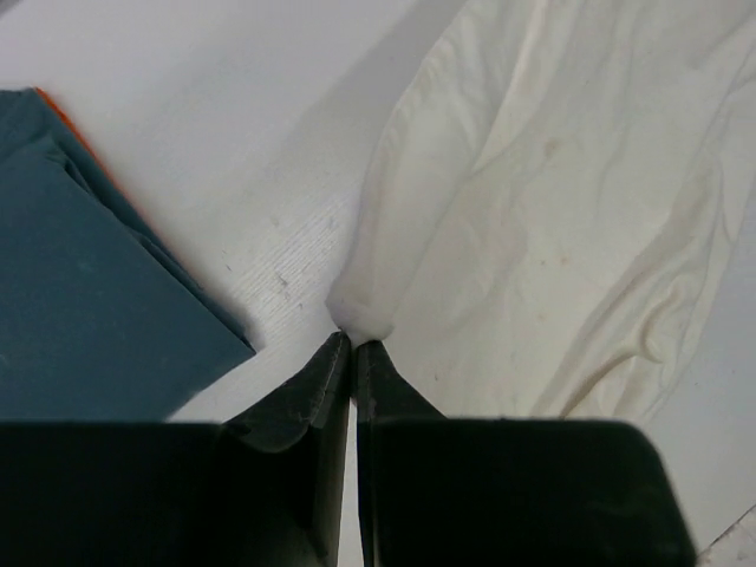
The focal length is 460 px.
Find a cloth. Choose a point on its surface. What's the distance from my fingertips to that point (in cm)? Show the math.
Where the fingertips would meet: at (356, 343), depth ~ 14.9 cm
Cloth: at (560, 177), depth ~ 36.2 cm
Ahead = object depth - fingertip depth = 36.2 - 14.9 = 21.3 cm
Right of the fingertips ~ 15.3 cm
Down from the fingertips ~ -10.6 cm
Total distance = sqrt(ahead**2 + right**2 + down**2) = sqrt(21.3**2 + 15.3**2 + (-10.6)**2) = 28.3 cm
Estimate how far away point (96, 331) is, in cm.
30.0
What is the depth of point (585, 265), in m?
0.36
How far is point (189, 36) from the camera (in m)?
0.35
